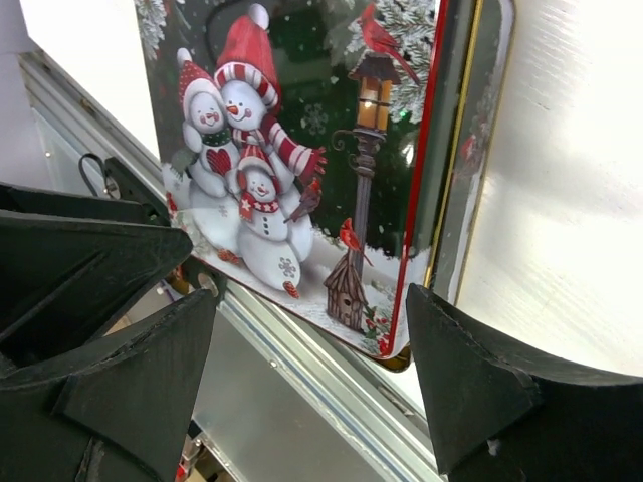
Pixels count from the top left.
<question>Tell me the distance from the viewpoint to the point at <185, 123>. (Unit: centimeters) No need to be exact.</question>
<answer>Roughly 20 cm from the viewpoint.</answer>
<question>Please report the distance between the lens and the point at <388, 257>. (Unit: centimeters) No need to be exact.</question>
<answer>Looks like 15 cm.</answer>
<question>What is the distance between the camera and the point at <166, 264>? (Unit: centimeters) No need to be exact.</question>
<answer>Looks like 17 cm.</answer>
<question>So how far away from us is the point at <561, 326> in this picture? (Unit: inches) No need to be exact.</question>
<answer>7 in or so.</answer>
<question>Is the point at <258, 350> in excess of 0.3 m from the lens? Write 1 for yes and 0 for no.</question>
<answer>1</answer>
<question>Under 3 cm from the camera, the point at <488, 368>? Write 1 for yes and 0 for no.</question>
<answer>0</answer>
